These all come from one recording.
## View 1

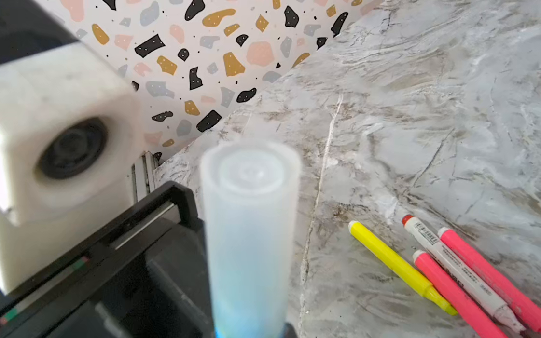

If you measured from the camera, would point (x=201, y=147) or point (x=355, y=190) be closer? Point (x=355, y=190).
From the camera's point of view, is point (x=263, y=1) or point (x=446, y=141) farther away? Point (x=263, y=1).
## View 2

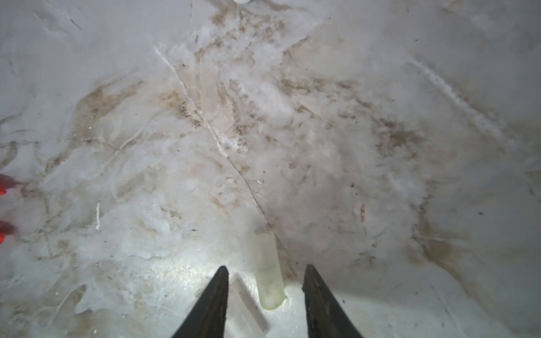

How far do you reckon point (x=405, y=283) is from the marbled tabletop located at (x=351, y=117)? 0.092 m.
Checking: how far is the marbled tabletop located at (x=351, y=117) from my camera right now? 0.110 m.
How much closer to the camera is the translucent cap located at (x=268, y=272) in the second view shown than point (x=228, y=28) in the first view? 0.515 m.
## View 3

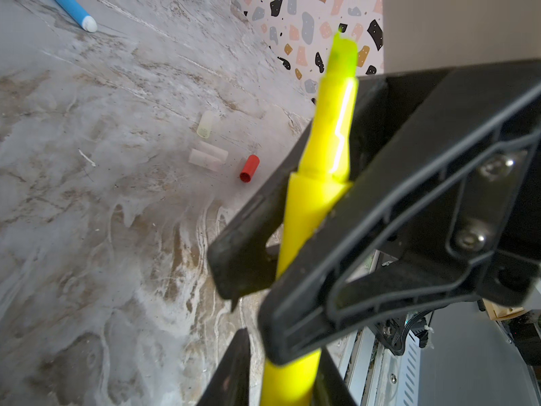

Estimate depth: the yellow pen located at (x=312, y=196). 0.054 m.
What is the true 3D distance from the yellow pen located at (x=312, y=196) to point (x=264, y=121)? 0.366 m.
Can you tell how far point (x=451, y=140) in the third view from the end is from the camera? 0.401 m.
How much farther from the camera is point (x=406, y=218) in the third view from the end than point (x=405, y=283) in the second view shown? 0.248 m.
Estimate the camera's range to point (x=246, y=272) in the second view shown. 0.118 m.
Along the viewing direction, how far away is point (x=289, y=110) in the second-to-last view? 0.115 m.
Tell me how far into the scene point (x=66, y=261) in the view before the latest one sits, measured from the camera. 0.139 m.
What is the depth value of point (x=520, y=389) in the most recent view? 0.472 m.
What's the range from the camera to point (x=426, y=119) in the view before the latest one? 0.104 m.
